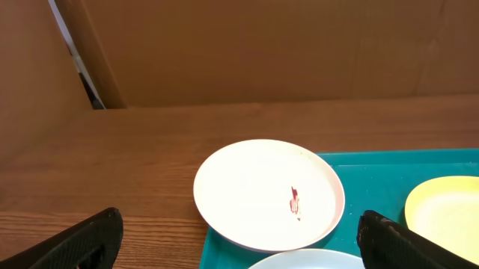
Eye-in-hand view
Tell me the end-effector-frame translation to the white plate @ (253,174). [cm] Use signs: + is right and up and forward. (1.8, -12.9, 21.4)
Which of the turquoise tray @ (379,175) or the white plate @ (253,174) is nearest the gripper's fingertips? white plate
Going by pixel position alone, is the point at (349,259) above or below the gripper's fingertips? below
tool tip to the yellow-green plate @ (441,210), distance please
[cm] 30.2
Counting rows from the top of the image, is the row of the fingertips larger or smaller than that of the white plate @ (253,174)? larger
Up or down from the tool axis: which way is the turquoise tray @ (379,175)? down
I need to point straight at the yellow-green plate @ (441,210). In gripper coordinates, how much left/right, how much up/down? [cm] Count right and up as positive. (23.3, -12.8)
